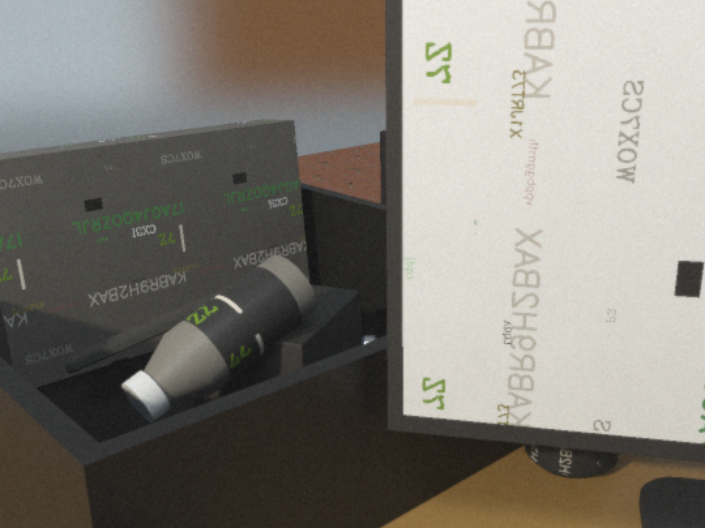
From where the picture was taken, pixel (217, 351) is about 512 millimetres away.
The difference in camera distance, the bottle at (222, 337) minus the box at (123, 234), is -197 millimetres.
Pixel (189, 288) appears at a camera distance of 761 millimetres.
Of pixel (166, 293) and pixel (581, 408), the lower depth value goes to pixel (581, 408).
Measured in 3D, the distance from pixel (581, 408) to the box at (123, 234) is 434 millimetres.
